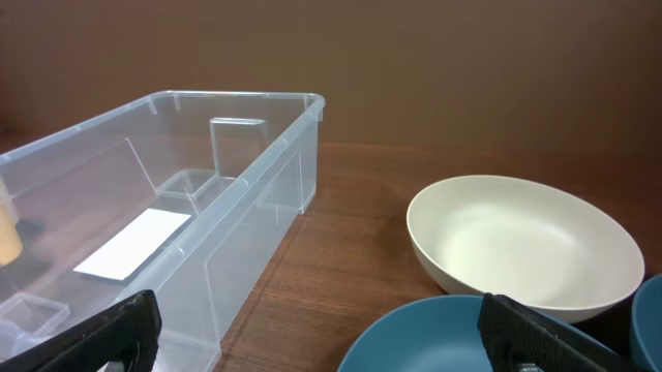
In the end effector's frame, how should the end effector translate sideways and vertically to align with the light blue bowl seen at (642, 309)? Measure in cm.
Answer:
Move 23.4 cm right and 11.6 cm down.
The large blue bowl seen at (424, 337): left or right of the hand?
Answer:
Right, that's it.
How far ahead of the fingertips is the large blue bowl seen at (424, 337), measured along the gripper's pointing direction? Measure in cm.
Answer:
11.2 cm ahead.
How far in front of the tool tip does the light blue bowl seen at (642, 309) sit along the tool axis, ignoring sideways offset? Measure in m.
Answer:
Approximately 0.117 m.
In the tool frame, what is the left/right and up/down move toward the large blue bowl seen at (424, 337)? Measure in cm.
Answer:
It's 7.3 cm right and 14.1 cm down.
